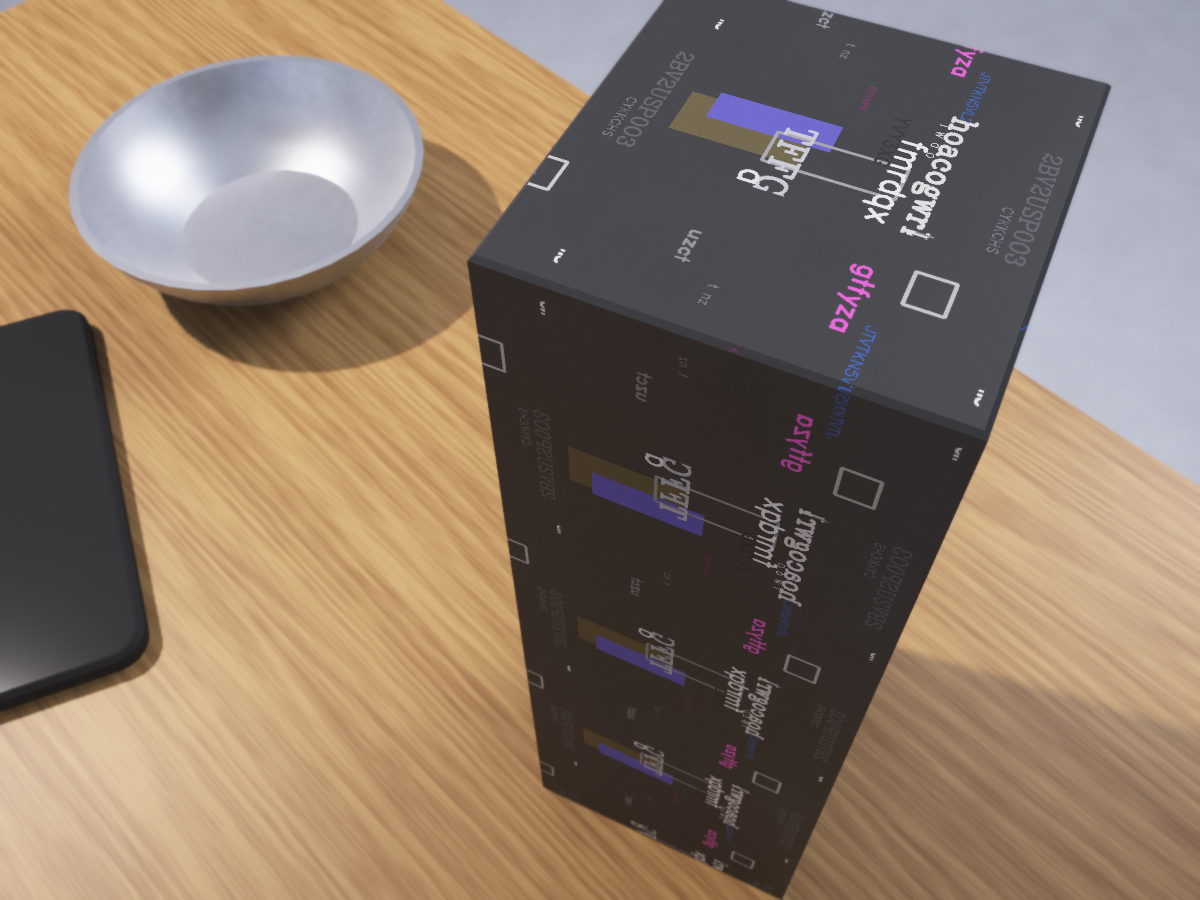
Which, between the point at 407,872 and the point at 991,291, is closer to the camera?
the point at 991,291

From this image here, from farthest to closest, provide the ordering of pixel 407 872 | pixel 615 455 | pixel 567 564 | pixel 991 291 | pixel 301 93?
pixel 301 93 > pixel 407 872 > pixel 567 564 > pixel 615 455 > pixel 991 291

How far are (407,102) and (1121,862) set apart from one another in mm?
385

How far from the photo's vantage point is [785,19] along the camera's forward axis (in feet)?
0.595

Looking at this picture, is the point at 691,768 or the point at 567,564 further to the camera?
the point at 691,768

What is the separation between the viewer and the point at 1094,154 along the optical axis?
59.06 inches

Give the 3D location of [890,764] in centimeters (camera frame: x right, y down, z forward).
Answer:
(8.1, 8.7, 32.0)

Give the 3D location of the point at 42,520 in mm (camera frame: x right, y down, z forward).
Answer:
(-174, 22, 360)

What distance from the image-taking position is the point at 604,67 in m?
1.615

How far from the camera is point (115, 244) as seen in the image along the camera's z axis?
408 mm

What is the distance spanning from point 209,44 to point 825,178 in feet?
1.424

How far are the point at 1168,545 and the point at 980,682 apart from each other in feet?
0.266

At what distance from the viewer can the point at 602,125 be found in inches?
6.57

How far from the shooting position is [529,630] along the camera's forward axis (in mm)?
238

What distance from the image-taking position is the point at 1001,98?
0.557 feet

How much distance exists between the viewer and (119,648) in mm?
334

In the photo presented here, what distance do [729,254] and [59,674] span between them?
263mm

